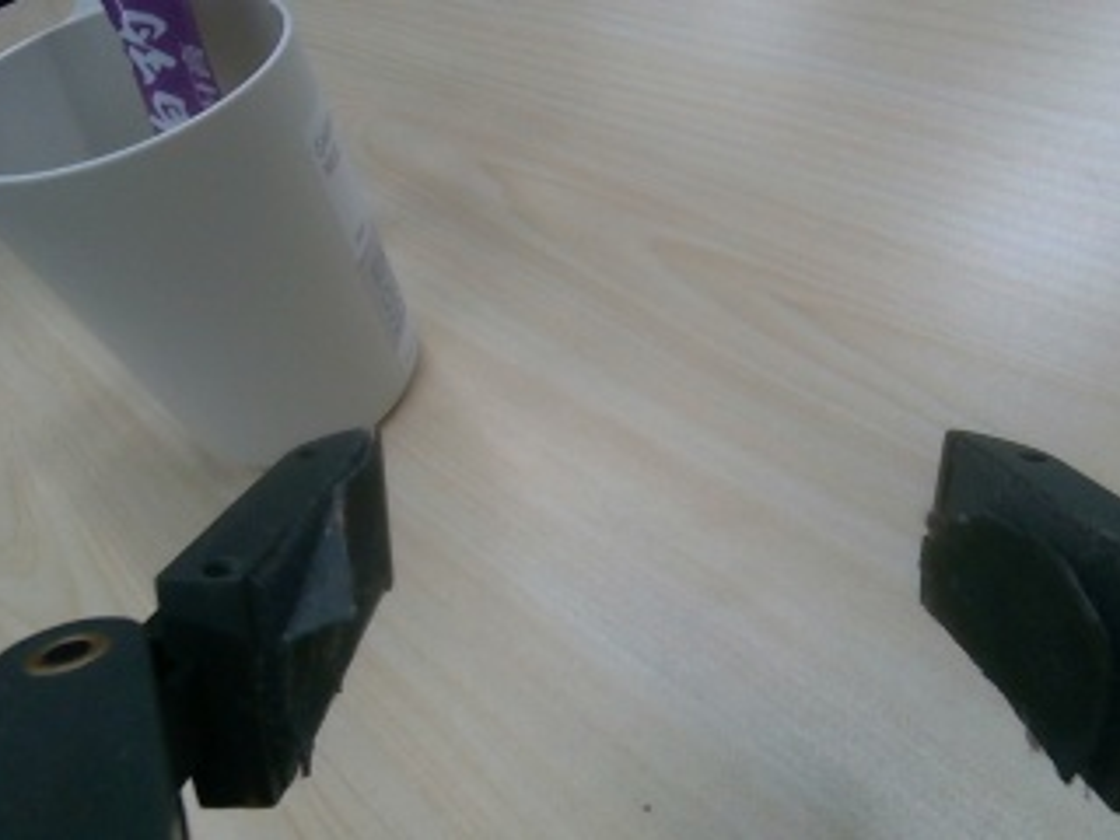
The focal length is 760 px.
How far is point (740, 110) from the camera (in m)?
0.291
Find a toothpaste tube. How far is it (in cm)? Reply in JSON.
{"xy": [162, 47], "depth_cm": 15.7}
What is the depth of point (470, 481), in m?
0.202
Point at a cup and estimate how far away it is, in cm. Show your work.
Position in the image: (194, 229)
Endpoints: (54, 290), (349, 171)
Size in the image = √((349 - 54)² + (290 - 171)²) = 318 px
Physical size ≈ 6.8 cm
Distance = focal length · physical size / size in the image = 760 · 6.8 / 318 = 16.3 cm
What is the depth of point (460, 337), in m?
0.236
